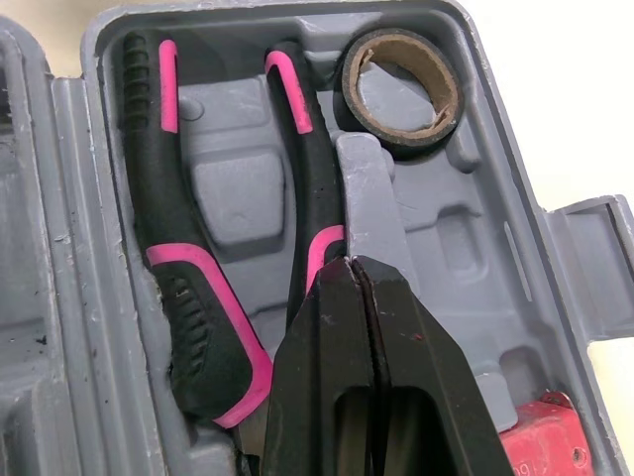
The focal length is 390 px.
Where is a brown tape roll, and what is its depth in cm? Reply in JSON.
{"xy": [401, 83], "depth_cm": 12.9}
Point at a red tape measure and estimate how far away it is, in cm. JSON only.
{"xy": [539, 446], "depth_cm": 10.3}
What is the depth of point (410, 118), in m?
0.126
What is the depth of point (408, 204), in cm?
12.2
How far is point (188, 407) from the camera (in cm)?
8.7
